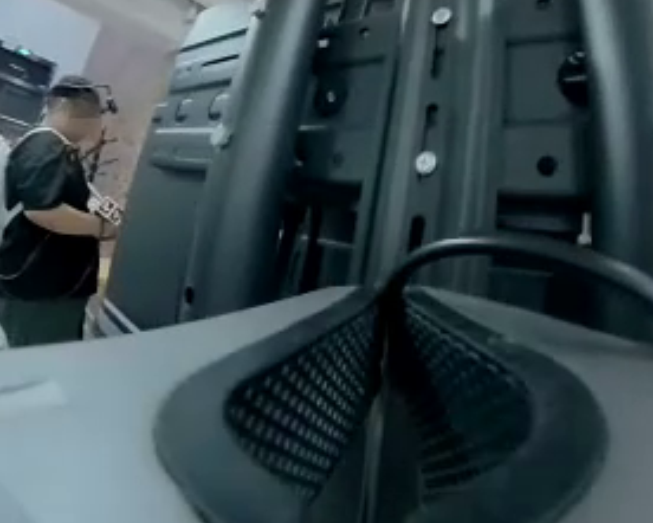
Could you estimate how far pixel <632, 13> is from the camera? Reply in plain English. The depth of pixel <632, 13> is 2.7 inches.
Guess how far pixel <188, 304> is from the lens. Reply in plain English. The camera sees pixel <188, 304> at a depth of 8.3 inches.
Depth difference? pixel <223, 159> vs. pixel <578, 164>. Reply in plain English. Seen from the camera, pixel <223, 159> lies further off than pixel <578, 164> by about 2.8 inches.
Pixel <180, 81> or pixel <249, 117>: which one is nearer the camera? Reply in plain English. Out of pixel <180, 81> and pixel <249, 117>, closest to the camera is pixel <249, 117>.
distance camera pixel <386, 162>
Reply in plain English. The camera's distance to pixel <386, 162> comes out to 7.1 inches.
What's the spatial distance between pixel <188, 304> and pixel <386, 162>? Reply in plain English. distance from pixel <188, 304> to pixel <386, 162> is roughly 5.3 inches
